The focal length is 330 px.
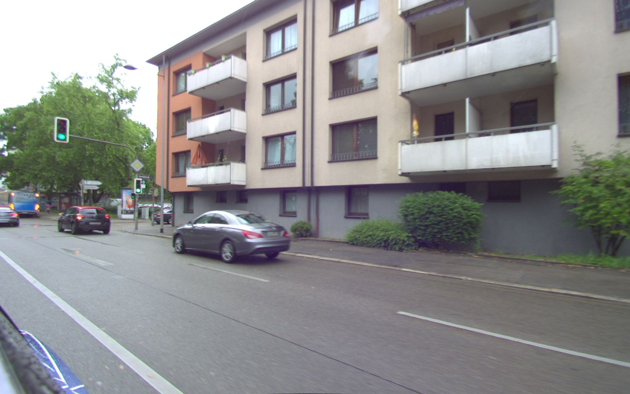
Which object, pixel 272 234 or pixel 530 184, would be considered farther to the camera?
pixel 530 184

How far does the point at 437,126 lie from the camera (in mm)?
12706

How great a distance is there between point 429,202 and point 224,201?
13.1m

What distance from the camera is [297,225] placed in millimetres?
15180

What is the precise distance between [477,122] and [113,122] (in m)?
36.8

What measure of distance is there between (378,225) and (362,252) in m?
1.55

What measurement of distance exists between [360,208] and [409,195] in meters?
2.52

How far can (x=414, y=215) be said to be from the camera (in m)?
10.9

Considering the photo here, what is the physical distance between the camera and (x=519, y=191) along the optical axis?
1055cm

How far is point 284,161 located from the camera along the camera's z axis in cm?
1653

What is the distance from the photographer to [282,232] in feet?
28.1

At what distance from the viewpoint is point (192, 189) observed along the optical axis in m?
21.0

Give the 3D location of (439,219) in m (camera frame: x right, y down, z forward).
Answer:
(4.02, 0.70, 10.17)

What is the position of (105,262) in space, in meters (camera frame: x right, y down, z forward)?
(-5.41, 1.72, 8.66)

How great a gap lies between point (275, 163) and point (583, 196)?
12239mm

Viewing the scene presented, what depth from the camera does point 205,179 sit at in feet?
60.5

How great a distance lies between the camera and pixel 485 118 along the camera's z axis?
11.5m

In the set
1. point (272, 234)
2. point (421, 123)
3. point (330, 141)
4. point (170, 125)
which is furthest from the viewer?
point (170, 125)

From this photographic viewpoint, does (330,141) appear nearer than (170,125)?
Yes

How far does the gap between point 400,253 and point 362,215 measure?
11.7 ft

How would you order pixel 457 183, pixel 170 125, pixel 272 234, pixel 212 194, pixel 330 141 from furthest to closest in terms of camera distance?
pixel 170 125, pixel 212 194, pixel 330 141, pixel 457 183, pixel 272 234

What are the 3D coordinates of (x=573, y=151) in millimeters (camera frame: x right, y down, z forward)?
(7391, -1212, 9204)

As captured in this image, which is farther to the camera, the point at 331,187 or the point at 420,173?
the point at 331,187
